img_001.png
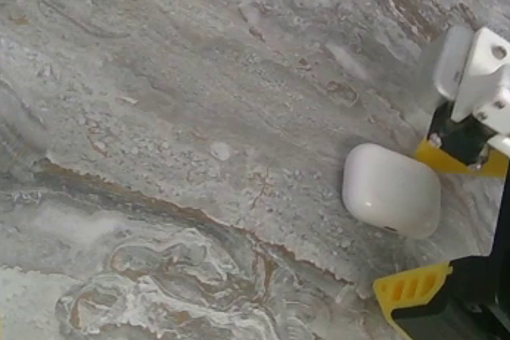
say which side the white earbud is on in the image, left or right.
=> Right
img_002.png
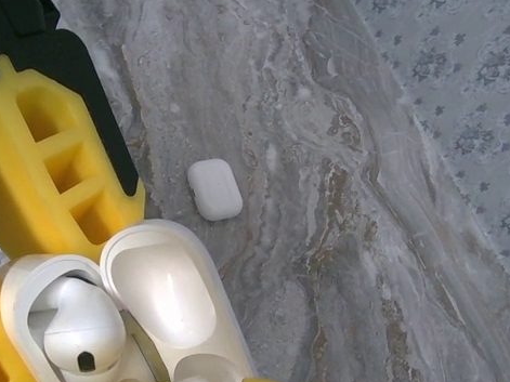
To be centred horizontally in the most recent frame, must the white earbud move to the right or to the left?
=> Right
